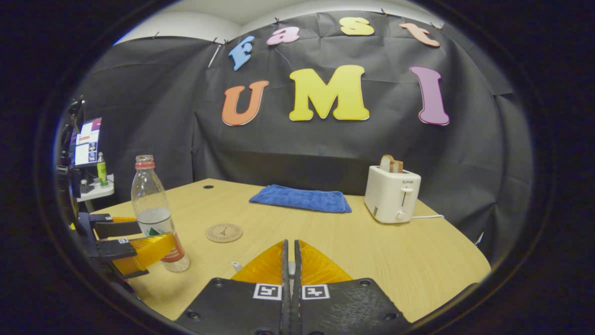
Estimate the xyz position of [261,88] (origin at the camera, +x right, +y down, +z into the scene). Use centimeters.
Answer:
(-19.4, -49.7, 76.9)

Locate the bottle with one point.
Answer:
[153, 213]

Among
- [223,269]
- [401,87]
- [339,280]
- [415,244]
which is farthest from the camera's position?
[401,87]

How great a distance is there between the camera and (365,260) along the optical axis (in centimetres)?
24.7

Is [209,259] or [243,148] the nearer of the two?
[209,259]

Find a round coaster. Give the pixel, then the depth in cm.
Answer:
(223,232), 33.2 cm

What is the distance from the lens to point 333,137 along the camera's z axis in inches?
25.51

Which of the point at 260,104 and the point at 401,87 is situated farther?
the point at 260,104

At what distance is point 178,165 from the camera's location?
2.893ft

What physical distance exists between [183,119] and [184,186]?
573mm

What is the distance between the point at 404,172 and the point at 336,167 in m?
0.291

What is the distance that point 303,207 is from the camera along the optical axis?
523mm

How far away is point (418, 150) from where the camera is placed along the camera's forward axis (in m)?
0.498

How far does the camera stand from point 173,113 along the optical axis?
800 millimetres

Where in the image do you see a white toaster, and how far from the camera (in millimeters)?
(392,194), 373 millimeters

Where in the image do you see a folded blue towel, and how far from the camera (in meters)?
(300, 198), 0.579 meters

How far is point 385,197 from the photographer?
39.1cm

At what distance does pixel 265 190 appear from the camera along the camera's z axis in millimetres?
664

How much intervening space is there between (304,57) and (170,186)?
1243 mm

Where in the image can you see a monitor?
(88,140)

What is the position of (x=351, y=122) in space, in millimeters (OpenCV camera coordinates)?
(221, -209, 608)

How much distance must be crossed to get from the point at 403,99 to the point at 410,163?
11.63 inches
